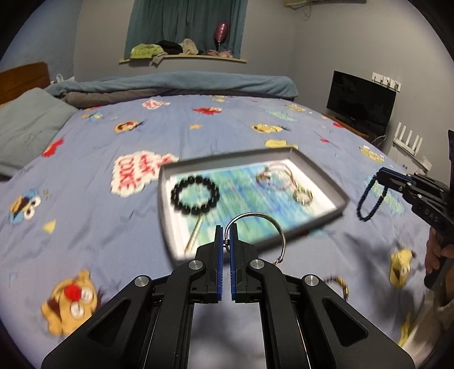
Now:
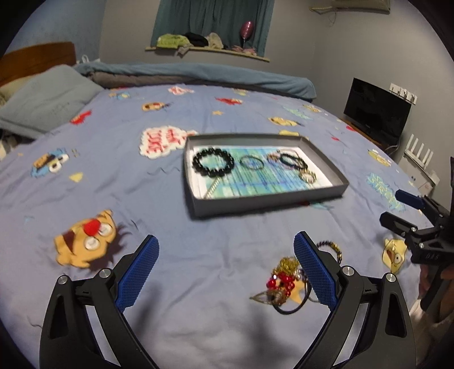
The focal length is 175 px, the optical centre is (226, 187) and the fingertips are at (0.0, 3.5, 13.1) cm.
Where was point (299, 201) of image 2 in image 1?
[298, 233]
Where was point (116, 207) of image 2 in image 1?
[94, 263]
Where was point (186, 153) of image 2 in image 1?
[161, 187]
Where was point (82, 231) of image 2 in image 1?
[64, 298]
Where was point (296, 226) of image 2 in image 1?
[297, 265]
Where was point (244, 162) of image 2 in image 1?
[229, 189]
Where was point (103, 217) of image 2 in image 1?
[82, 281]
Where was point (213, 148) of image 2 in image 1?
[193, 176]
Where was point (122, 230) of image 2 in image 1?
[103, 295]
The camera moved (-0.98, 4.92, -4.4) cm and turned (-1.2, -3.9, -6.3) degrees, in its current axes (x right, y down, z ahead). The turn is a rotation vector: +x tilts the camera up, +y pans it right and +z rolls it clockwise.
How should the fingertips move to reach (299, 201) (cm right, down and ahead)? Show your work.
Same point in image 1: (298, 233)
Lens distortion: too large to triangulate
Depth: about 26.7 cm
Right of the camera: about 11.7 cm
Down from the camera: about 2.2 cm
Offset = (right, down, depth) - fingertips = (11.7, 2.2, 26.7) - (0.0, 3.5, 13.1) = (11.7, -1.3, 13.6) cm
Between the fingers? no
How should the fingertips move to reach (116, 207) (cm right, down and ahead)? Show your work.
Same point in image 1: (94, 263)
Lens distortion: too large to triangulate
Depth: about 21.6 cm
Right of the camera: about -16.0 cm
Down from the camera: about 2.9 cm
Offset = (right, down, depth) - fingertips = (-16.0, 2.9, 21.6) - (0.0, 3.5, 13.1) = (-16.0, -0.6, 8.5) cm
Between the fingers? no
